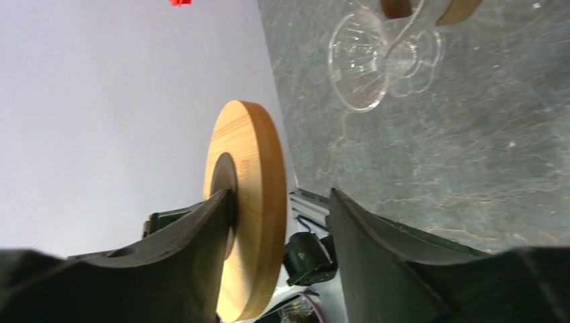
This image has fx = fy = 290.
From where the camera stands, is the surface at [137, 237] or the surface at [294, 299] closer?
A: the surface at [137, 237]
B: the surface at [294, 299]
A: the surface at [137, 237]

From where the camera stands, is the surface at [137, 20] or the surface at [407, 155] closer?
A: the surface at [407, 155]
B: the surface at [137, 20]
A: the surface at [407, 155]

Is the surface at [48, 85] less than 300 mm out from the lens?
A: Yes
B: No
B: No

